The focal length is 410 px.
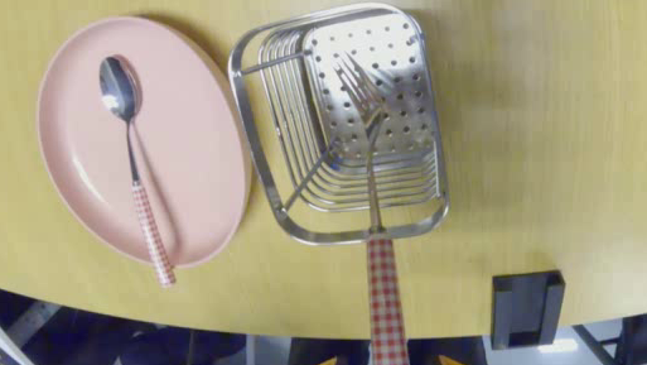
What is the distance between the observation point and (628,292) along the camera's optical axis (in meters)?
0.250

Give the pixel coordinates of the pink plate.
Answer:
(191,158)

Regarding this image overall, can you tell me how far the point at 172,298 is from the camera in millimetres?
363

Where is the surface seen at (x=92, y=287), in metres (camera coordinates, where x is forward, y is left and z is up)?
(0.398, 0.273, -0.132)

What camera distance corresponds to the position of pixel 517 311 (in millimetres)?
267

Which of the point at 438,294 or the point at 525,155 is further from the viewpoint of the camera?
the point at 438,294

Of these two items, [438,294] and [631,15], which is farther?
[438,294]

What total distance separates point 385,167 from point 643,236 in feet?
0.672

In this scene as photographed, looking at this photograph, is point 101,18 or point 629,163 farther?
point 101,18

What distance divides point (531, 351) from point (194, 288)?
1.225m

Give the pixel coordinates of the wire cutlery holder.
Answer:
(290, 201)

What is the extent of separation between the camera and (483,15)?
7.92 inches

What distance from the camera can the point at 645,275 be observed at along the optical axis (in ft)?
0.791

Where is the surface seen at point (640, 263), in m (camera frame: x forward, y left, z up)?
(0.238, -0.241, -0.073)

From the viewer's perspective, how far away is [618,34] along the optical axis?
0.595 feet

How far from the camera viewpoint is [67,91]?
0.277m

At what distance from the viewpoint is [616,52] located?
0.187 m

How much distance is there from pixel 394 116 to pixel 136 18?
185 millimetres

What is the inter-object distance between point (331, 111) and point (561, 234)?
0.184m

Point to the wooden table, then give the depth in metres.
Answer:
[594,43], 0.189 metres
